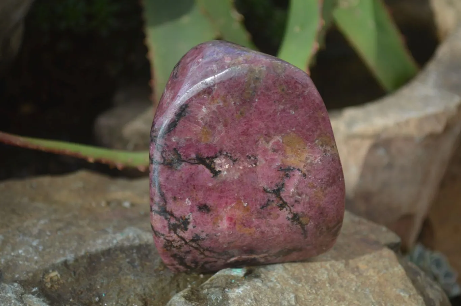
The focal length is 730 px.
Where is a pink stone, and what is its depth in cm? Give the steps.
Location: (242, 163)
Endpoints: (227, 42), (253, 265)
Span in pixels = √((253 − 227)² + (265 − 42)²) = 225 px
Real span ≈ 10.0 cm
Distance from the camera = focal length × real span ÷ span in pixels = 730 × 10.0 ÷ 225 = 32.4 cm
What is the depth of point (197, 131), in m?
0.319
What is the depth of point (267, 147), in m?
0.325
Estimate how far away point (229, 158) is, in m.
0.324
